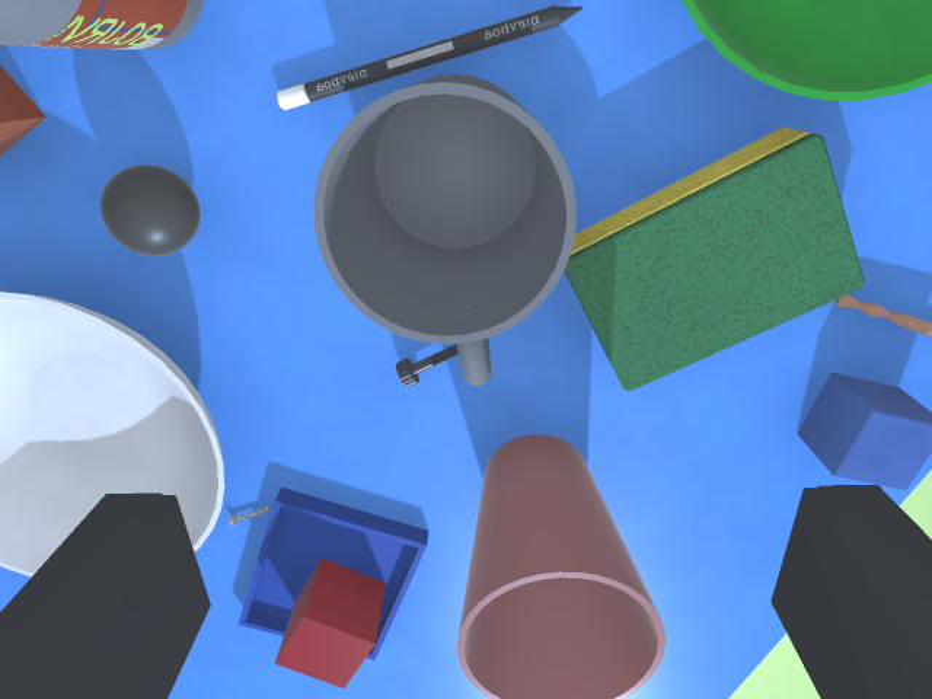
Exercise: find the lateral displacement from the fingertips to the bolt at (421, 366). Use centimeters. Roughly is fine. Positive means right. -> -3
How far forward until the jaws are level with the bowl at (92, 427)? Use centimeters. Roughly is fine. -> 21
Determine if the sponge at (715, 258) is positioned left of the end effector. -> No.
Along the approach vector, what's the offset from the TCP to the cube at (868, 431)? Use centimeters. Roughly is fine. -> 18
